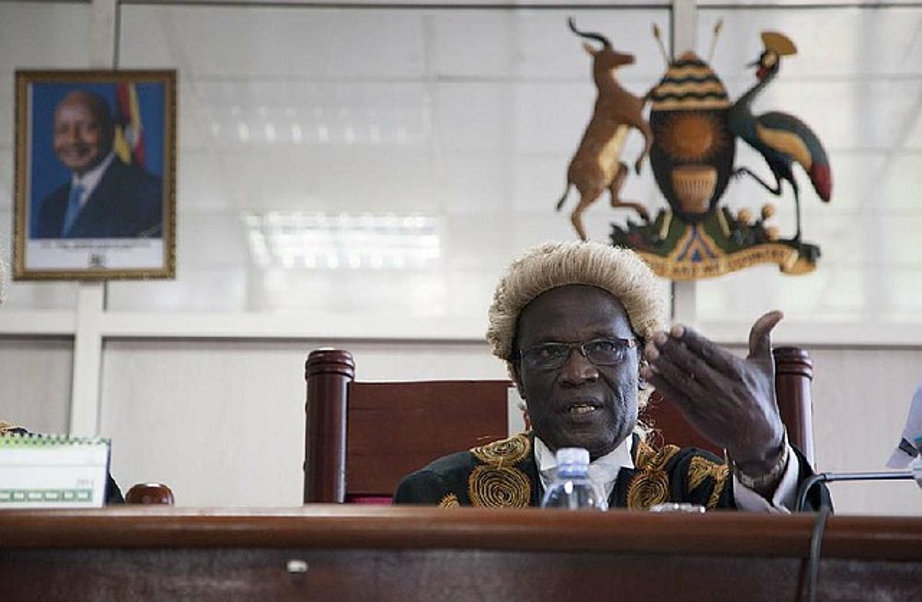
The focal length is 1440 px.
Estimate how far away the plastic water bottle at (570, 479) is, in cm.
162.6
